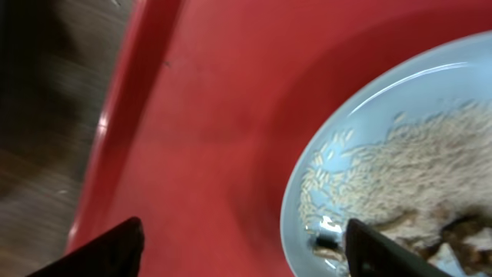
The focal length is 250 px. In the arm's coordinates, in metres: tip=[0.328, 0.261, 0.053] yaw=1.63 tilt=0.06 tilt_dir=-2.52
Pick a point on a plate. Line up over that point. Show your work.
Plate: at (372, 121)
Where the gripper would land: (247, 156)
Error right in the picture ≈ 0.071 m
Error up in the picture ≈ 0.025 m
Picture right, in the arm's axes = (cos(yaw), sin(yaw)) = (cos(1.63), sin(1.63)) = (-0.059, 0.998)
Picture up, in the arm's axes = (-sin(yaw), cos(yaw)) = (-0.998, -0.059)
Move = error right × picture right + error up × picture up = 0.071 × (-0.059, 0.998) + 0.025 × (-0.998, -0.059) = (-0.029, 0.069) m
New position = tip + move = (0.328, 0.261) + (-0.029, 0.069) = (0.299, 0.330) m
Length of the move = √((-0.029)² + 0.069²) = 0.075 m
Lined up to begin with (within 0.02 m)? 0.075 ≥ 0.02, so no
